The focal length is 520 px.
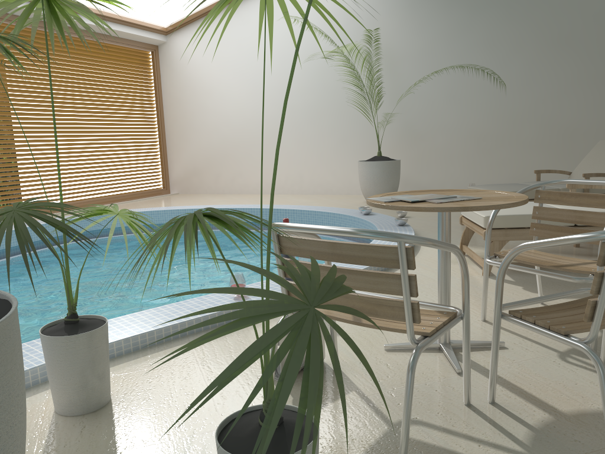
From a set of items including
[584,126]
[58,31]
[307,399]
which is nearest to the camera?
[307,399]

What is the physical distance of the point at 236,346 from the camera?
8.58 feet

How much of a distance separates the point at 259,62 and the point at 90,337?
8.48 metres

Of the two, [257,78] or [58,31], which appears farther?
[257,78]

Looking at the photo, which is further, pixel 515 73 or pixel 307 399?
pixel 515 73

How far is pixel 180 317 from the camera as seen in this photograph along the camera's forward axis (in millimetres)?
895

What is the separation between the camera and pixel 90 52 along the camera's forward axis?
9377 millimetres

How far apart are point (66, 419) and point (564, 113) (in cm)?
787

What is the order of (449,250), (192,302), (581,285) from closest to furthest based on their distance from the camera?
1. (449,250)
2. (192,302)
3. (581,285)

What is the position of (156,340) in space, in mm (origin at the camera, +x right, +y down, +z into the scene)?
(-746, 578, 2674)

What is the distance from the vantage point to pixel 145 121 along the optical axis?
35.1 feet

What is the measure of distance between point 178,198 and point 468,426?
8864 millimetres

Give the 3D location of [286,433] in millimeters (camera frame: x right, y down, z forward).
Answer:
(-38, 478, 1216)

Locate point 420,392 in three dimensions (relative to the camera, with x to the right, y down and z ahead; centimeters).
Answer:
(46, 65, 206)

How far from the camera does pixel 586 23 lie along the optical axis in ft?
24.4

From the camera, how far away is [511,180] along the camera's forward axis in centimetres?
822

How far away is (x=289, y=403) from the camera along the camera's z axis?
2.02 meters

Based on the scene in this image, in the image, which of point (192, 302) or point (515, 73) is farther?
point (515, 73)

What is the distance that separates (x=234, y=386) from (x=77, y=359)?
0.62m

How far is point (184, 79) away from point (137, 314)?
27.6ft

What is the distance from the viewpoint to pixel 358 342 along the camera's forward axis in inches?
102

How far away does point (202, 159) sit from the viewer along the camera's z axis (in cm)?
1059

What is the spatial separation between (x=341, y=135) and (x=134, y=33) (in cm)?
428
